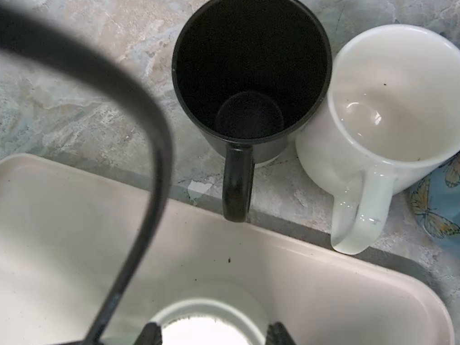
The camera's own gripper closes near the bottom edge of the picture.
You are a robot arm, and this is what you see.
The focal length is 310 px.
The depth at the white mug located at (397, 115) is 0.25m.
Measured left/right from the fingertips, the white mug located at (397, 115) sits 0.15m right.
